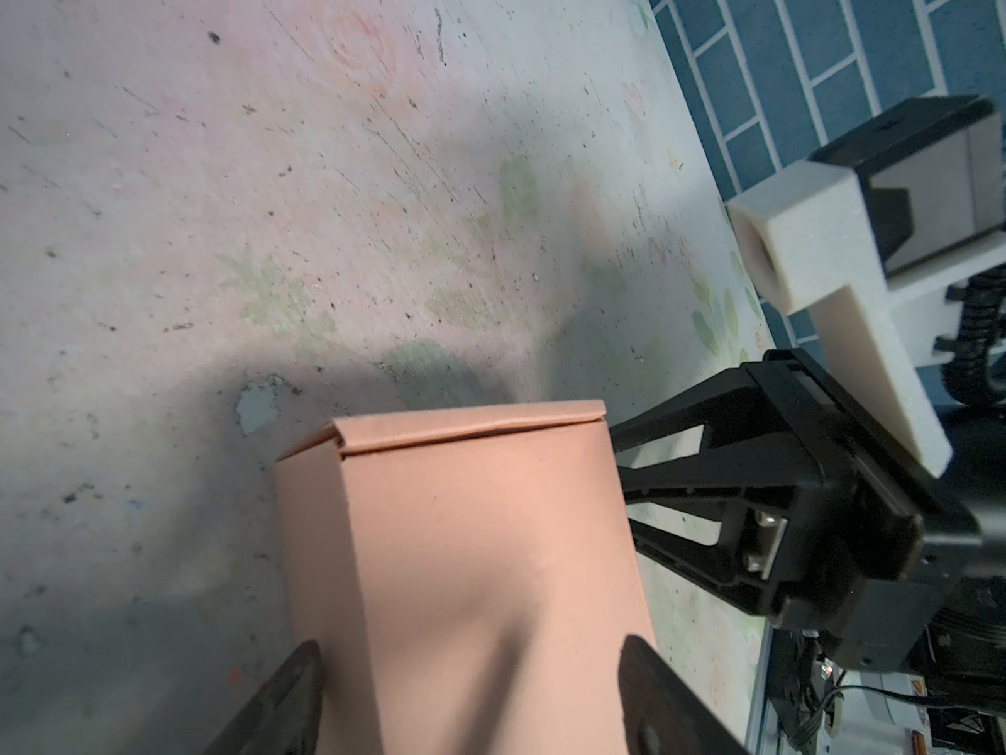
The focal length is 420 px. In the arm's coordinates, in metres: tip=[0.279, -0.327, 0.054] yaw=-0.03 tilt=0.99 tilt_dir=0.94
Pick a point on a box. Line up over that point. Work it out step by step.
Box: at (470, 555)
Where the gripper would land: (463, 657)
Offset right in the image ≈ 0.002 m
Offset up in the image ≈ 0.020 m
Image right, in the arm's axes = (cos(yaw), sin(yaw)) = (cos(-0.03), sin(-0.03)) = (1.000, -0.030)
Image up, in the arm's axes = (-sin(yaw), cos(yaw)) = (0.030, 1.000)
Move = offset right × image right + offset up × image up = 0.002 × (1.000, -0.030) + 0.020 × (0.030, 1.000) = (0.003, 0.020) m
Goal = tip + move = (0.279, -0.327) + (0.003, 0.020) = (0.282, -0.307) m
Distance to move = √(0.003² + 0.020²) = 0.02022 m
Lined up before the move (within 0.02 m)? 0.02022 ≥ 0.02, so no
